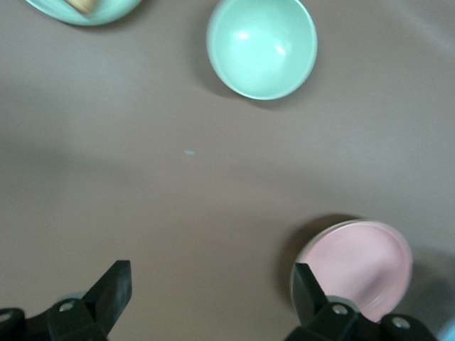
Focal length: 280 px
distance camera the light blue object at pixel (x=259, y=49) Estimated at 384mm.
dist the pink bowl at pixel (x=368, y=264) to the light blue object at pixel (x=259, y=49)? Straight line: 378mm.
